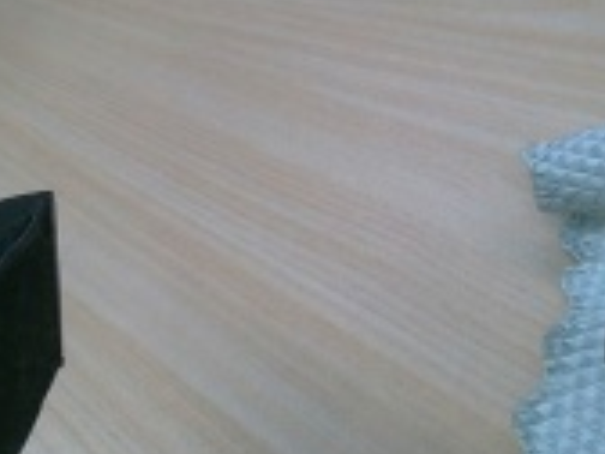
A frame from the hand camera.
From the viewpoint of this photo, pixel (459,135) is 18cm away.
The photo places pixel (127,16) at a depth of 26cm.
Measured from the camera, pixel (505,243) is 16cm away.
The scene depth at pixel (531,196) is 17cm.
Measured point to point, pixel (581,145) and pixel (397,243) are 4cm apart.
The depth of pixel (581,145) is 14cm.
